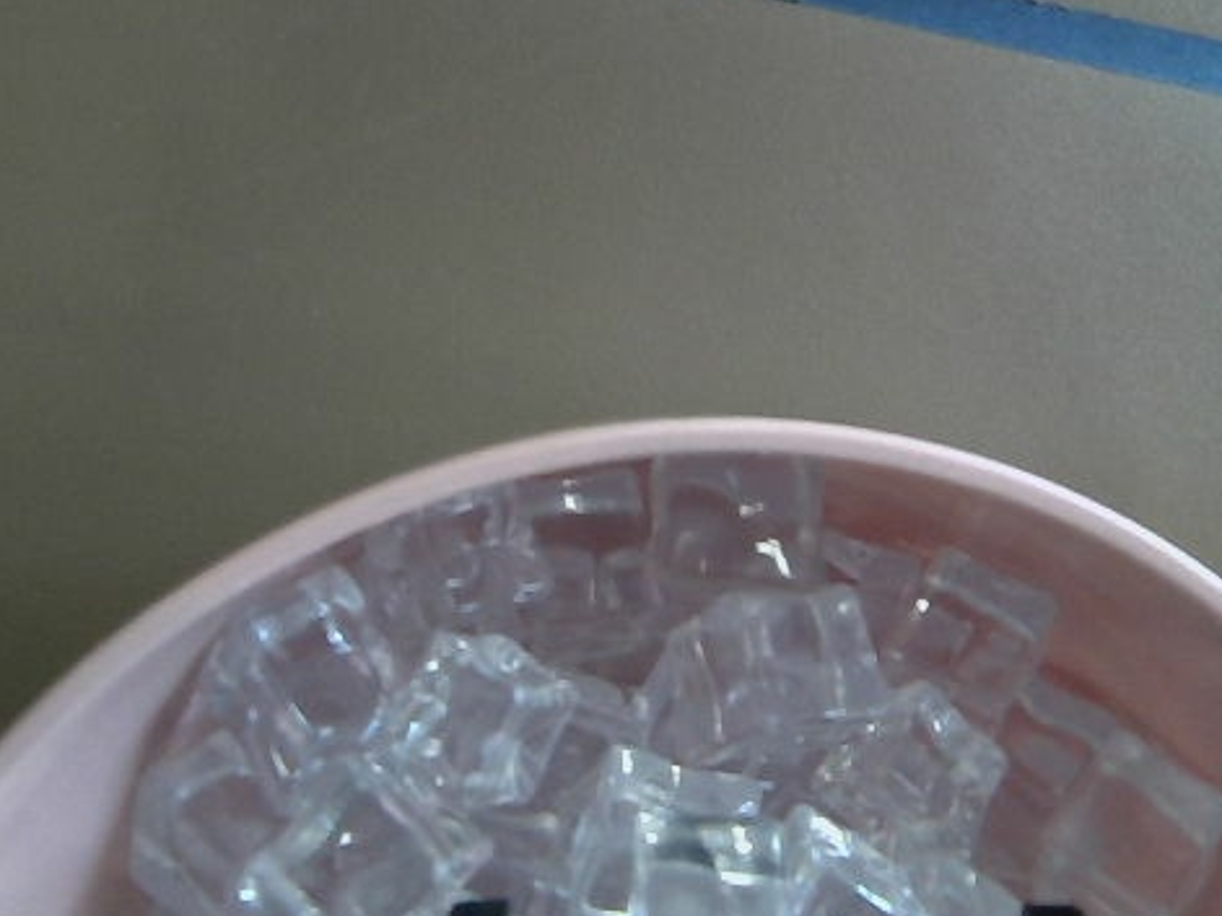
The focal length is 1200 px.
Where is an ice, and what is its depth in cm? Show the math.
Position in the image: (974, 626)
Edges: (942, 687), (998, 573)
Span in the image = √((998 - 942)² + (687 - 573)²) = 127 px
Physical span ≈ 2.0 cm
Depth = focal length × physical span / span in the image = 1200 × 2.0 / 127 = 18.9 cm
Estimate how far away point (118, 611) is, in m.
0.22
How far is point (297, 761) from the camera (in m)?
0.17
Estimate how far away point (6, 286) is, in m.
0.21
